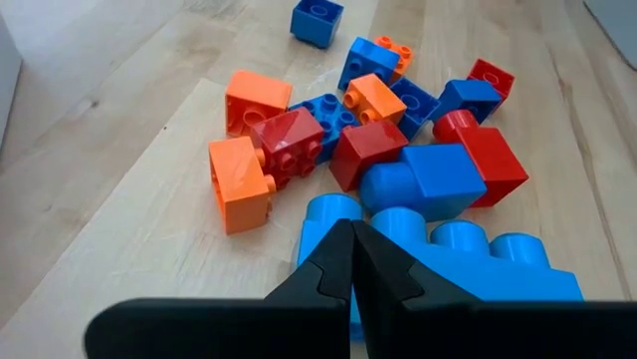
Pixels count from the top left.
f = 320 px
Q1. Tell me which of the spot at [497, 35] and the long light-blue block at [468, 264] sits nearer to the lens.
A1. Measured from the camera, the closer of the spot at [497, 35] and the long light-blue block at [468, 264] is the long light-blue block at [468, 264].

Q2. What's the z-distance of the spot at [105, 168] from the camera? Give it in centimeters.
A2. The camera's distance to the spot at [105, 168] comes out to 15.7 centimetres.

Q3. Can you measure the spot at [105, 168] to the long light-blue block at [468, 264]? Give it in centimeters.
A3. The 3D distance between the spot at [105, 168] and the long light-blue block at [468, 264] comes to 17.5 centimetres.

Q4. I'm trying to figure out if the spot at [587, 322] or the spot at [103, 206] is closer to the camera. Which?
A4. Depth-wise, of the spot at [587, 322] and the spot at [103, 206], the nearer is the spot at [587, 322].

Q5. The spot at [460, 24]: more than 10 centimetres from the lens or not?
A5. Yes

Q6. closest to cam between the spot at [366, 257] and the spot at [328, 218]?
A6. Of the spot at [328, 218] and the spot at [366, 257], the one nearer the lens is the spot at [366, 257].

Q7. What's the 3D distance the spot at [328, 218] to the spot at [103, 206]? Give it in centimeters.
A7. The actual distance between the spot at [328, 218] and the spot at [103, 206] is close to 10.4 centimetres.

